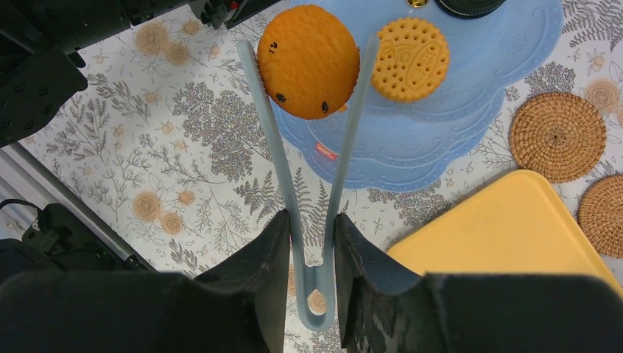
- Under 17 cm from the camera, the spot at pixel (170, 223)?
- No.
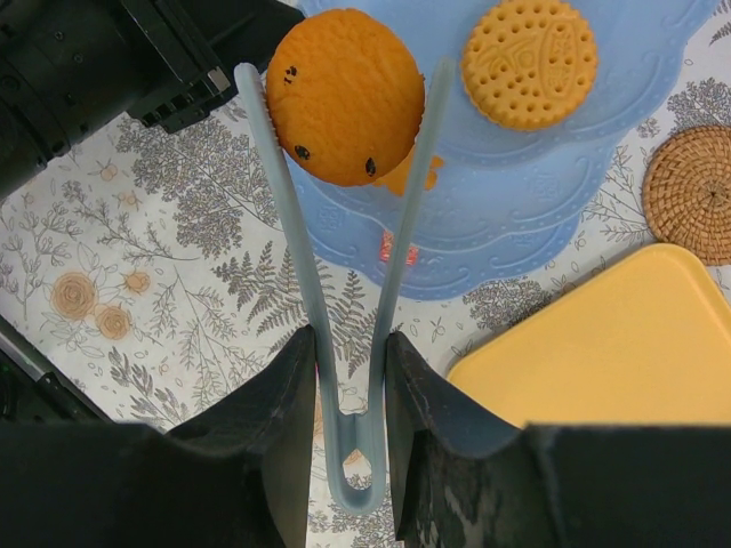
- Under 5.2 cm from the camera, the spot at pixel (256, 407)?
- No.
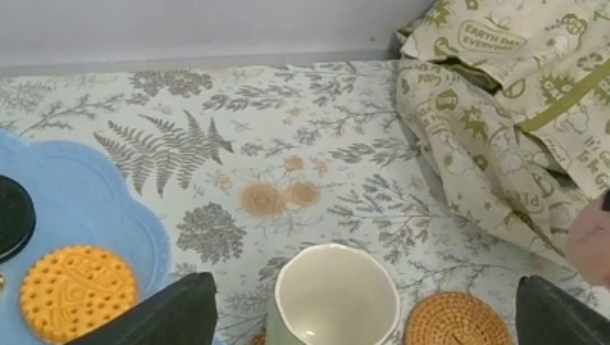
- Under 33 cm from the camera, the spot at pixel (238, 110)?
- No.
